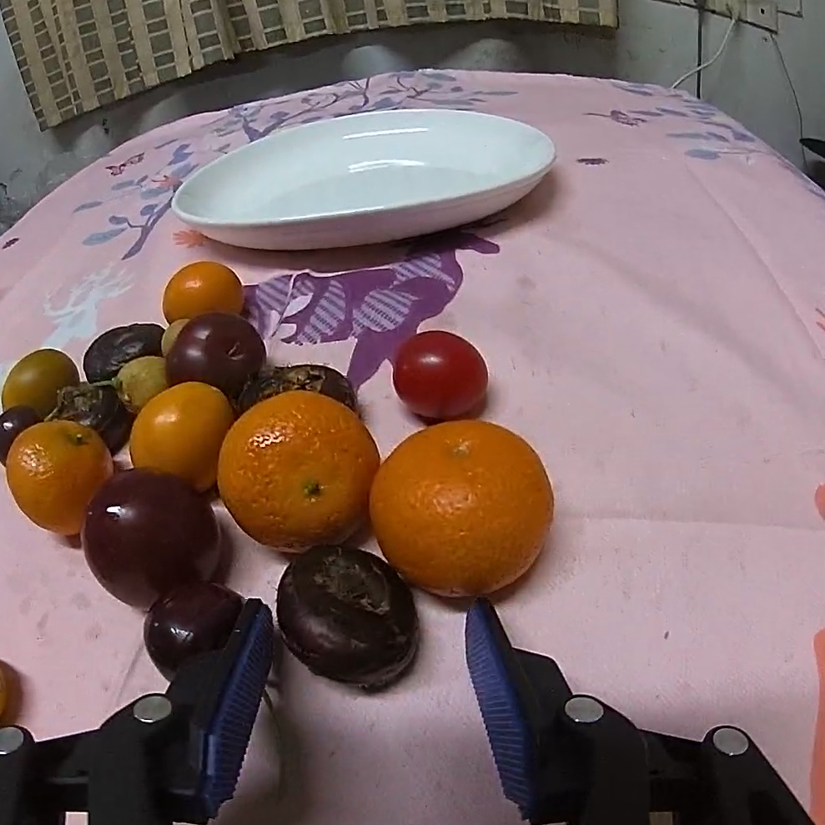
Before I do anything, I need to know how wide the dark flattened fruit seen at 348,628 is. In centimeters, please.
It's about 3cm across.
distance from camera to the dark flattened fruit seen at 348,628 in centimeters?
It's 11cm away.
